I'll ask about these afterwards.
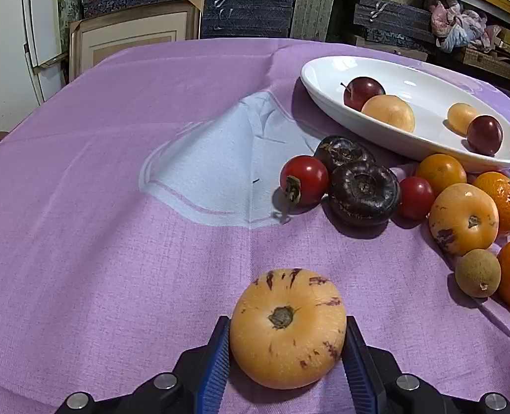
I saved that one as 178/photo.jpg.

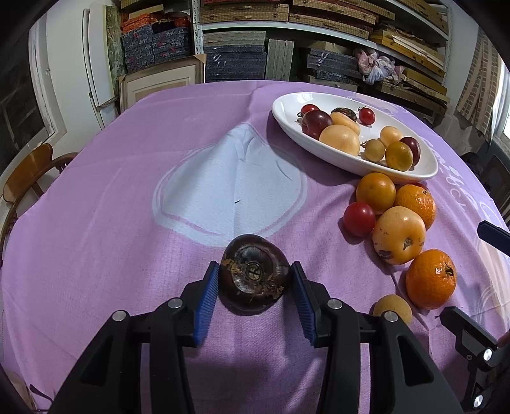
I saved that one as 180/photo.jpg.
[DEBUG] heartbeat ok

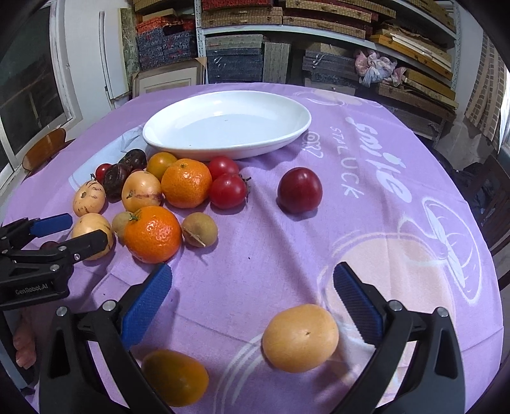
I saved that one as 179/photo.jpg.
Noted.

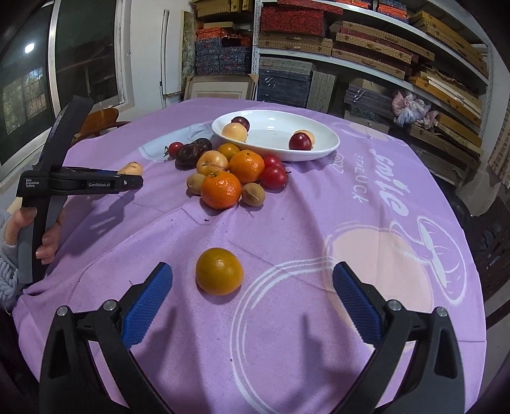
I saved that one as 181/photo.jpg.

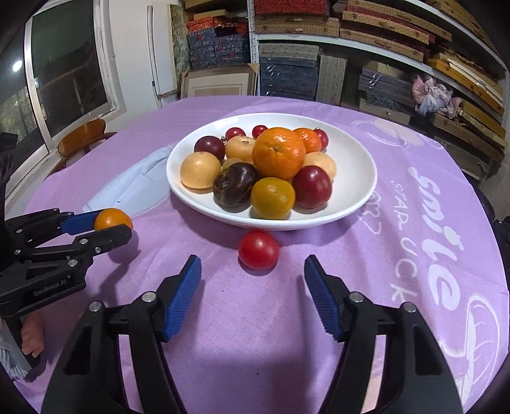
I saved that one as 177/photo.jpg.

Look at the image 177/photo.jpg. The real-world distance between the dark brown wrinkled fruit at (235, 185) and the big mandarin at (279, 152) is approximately 5 centimetres.
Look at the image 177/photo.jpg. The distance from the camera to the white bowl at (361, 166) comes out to 21 centimetres.
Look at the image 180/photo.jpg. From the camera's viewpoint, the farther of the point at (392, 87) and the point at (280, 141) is the point at (392, 87).
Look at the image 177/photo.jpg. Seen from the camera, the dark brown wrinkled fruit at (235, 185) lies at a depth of 18 centimetres.
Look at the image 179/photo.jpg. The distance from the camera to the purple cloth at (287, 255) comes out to 14 centimetres.
